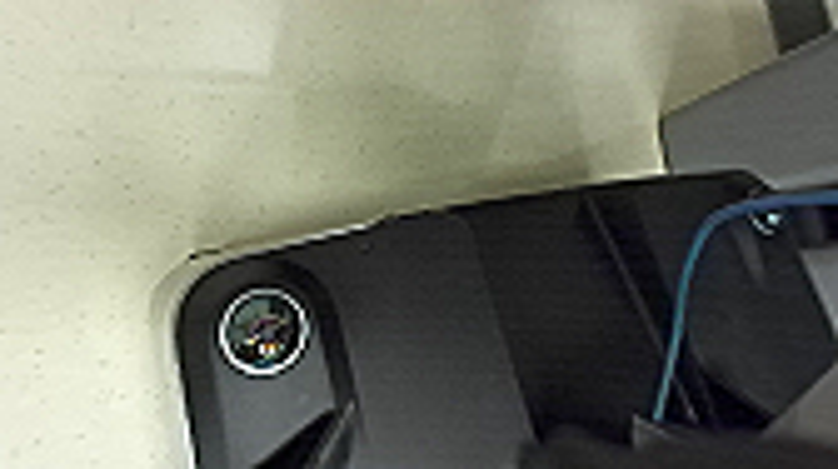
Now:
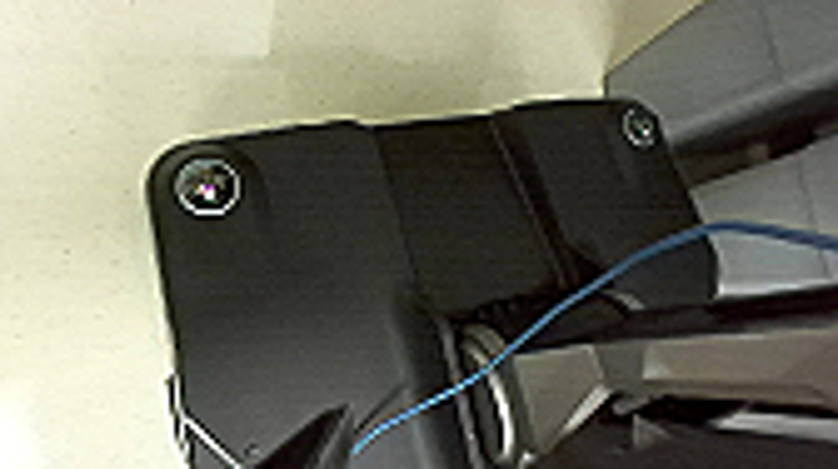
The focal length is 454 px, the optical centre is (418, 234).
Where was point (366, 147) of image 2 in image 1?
[466, 252]
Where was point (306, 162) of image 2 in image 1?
[391, 277]
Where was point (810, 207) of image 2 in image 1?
out of view
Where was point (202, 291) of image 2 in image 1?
out of view
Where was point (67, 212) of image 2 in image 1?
[42, 296]
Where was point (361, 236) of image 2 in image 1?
[466, 384]
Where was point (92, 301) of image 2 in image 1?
[72, 415]
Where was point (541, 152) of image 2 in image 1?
[661, 245]
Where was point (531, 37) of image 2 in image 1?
[584, 74]
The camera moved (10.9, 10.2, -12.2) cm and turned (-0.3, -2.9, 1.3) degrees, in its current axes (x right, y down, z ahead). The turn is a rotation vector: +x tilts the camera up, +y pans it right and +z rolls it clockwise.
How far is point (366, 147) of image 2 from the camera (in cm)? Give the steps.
Match in image 1: (466, 252)
Lens distortion: small
Corrected for the turn = (466, 252) rotated by (0.3, 2.9, -1.3) degrees = (490, 248)
Parallax in x = 490 - 366 = 124 px
Pixels from centre = 490 - 418 = 72 px
Depth = (focal length × move right - pixels from centre × move ahead) / parallax = (454 × 10.9 - 72 × (-12.2)) / 124 = (4948.6 - (-878.4)) / 124 = 5827 / 124 = 47.0 cm
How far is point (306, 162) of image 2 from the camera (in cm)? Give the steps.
Match in image 1: (391, 277)
Lens distortion: small
Corrected for the turn = (391, 277) rotated by (0.3, 2.9, -1.3) degrees = (415, 275)
Parallax in y = 275 - 162 = 113 px
Pixels from centre = 275 - 234 = 41 px
Depth = (focal length × move down - pixels from centre × move ahead) / parallax = (454 × 10.2 - 41 × (-12.2)) / 113 = (4630.8 - (-500.2)) / 113 = 5131 / 113 = 45.4 cm
